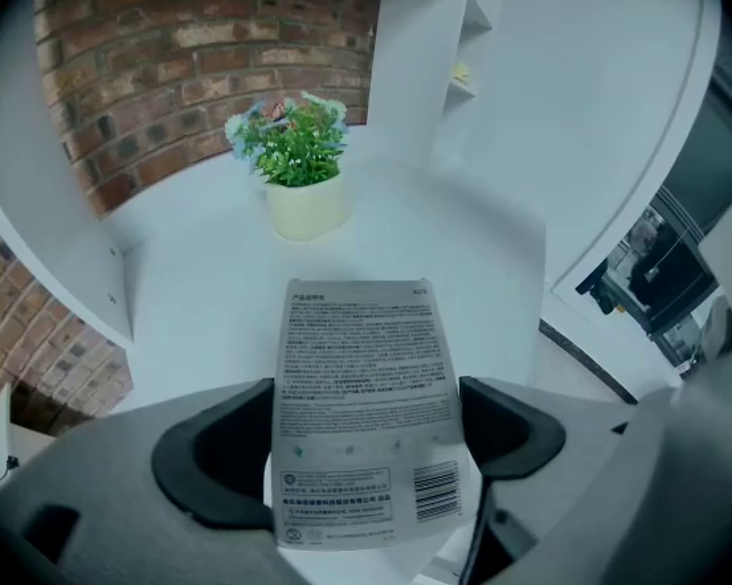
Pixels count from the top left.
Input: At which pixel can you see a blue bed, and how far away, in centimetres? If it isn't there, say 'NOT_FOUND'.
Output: NOT_FOUND
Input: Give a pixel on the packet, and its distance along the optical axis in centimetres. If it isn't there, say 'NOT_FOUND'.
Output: (360, 385), 9.2 centimetres
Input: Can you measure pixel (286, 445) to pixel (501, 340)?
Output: 24.1 centimetres
